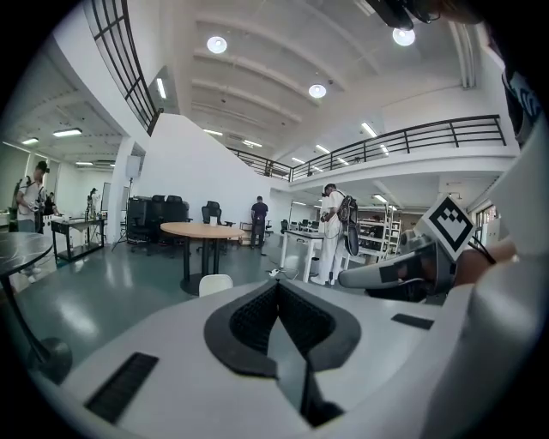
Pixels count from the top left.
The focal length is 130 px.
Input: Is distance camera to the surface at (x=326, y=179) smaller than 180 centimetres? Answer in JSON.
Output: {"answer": false}
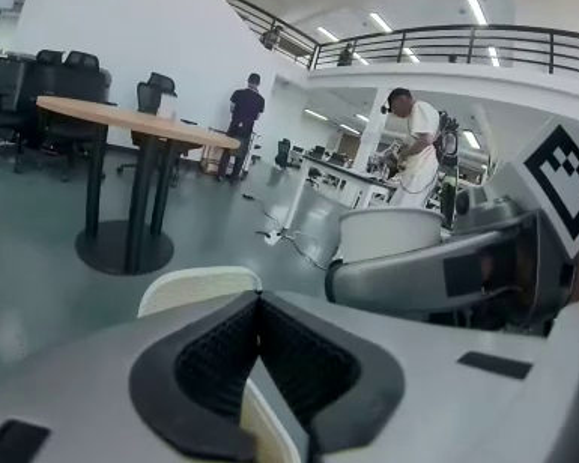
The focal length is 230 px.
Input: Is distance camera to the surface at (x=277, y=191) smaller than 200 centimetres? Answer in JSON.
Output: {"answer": false}
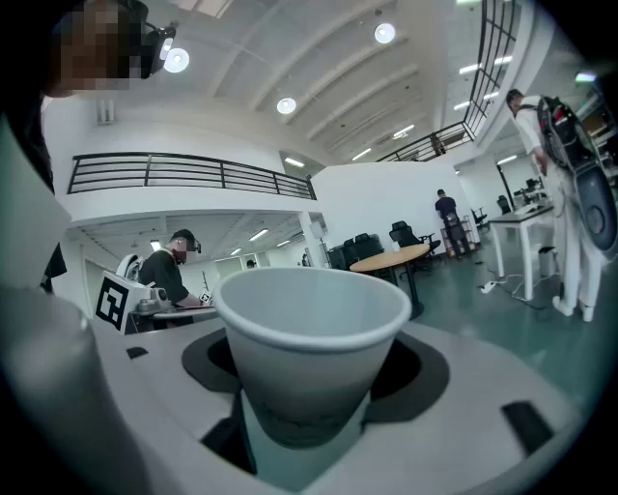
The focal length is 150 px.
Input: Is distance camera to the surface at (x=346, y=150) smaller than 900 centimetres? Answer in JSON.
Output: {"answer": true}
